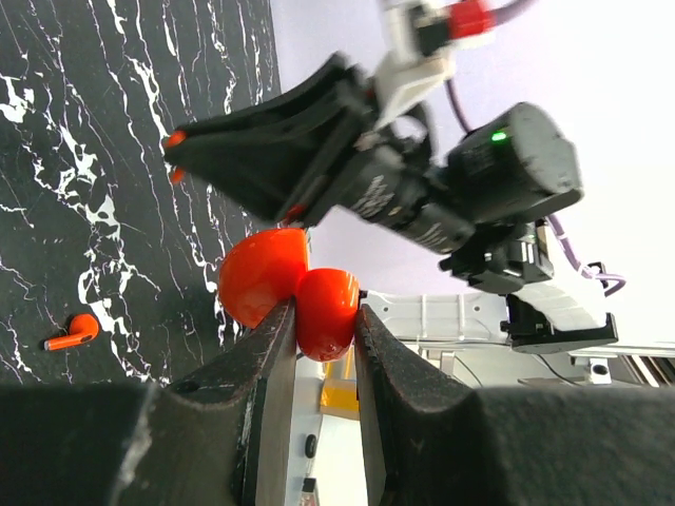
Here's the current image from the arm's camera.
Input: depth from camera for the surface at 161,259
(A) 34.7 centimeters
(B) 70.8 centimeters
Output: A
Input: how much behind the surface at 109,178 is the surface at 463,350
(A) 36.7 centimeters
(B) 65.2 centimeters
Output: B
Input: More than 16 centimeters between the camera and the surface at 120,94?
(A) Yes
(B) No
Output: A
Input: Range to the surface at 259,452?
(A) 7.1 centimeters
(B) 5.0 centimeters
Output: A
